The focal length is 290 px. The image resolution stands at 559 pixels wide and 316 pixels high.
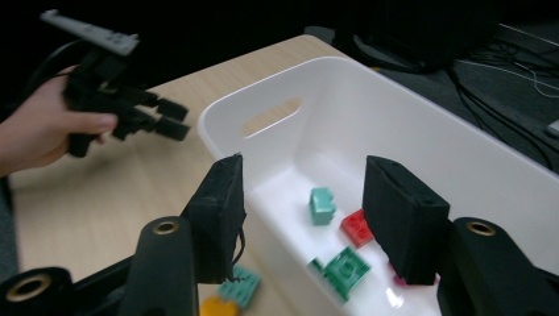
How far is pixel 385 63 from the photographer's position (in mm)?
1676

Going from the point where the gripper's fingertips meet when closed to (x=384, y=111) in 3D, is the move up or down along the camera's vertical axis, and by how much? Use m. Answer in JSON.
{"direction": "up", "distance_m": 0.059}

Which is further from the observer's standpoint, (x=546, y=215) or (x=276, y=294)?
(x=276, y=294)

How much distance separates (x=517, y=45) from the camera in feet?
6.185

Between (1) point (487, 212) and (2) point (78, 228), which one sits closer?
(1) point (487, 212)

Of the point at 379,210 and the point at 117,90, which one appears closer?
the point at 379,210

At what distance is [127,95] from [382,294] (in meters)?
0.373

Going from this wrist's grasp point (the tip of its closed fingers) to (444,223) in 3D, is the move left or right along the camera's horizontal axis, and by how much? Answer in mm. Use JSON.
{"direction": "right", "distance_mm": 31}

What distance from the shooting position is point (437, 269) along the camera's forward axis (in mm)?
73

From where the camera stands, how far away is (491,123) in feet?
4.529

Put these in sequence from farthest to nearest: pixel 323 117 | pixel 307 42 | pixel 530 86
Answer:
pixel 530 86
pixel 307 42
pixel 323 117

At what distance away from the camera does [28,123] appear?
0.293 m

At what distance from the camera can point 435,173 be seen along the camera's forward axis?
28.6cm

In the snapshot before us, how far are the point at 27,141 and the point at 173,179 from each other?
0.158m

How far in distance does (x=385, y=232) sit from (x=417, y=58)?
1.855m

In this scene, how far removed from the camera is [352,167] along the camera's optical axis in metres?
0.379

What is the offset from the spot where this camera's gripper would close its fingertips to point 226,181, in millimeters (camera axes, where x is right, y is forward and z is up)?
(-24, -29, 2)

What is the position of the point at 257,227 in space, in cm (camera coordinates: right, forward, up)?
(-1.8, 25.7, -6.1)

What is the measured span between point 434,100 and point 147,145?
1.503 m

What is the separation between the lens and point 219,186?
81mm

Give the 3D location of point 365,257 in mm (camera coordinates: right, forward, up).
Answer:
(95, 310, -107)

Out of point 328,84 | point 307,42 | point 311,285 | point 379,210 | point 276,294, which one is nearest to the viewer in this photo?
point 379,210

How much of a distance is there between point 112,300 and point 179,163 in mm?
359

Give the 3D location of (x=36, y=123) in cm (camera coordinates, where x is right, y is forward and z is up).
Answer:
(-25.0, 29.4, 3.7)

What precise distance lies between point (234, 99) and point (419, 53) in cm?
169.9

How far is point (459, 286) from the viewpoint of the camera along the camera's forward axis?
6.5cm

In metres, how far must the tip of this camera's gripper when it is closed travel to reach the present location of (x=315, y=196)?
0.218
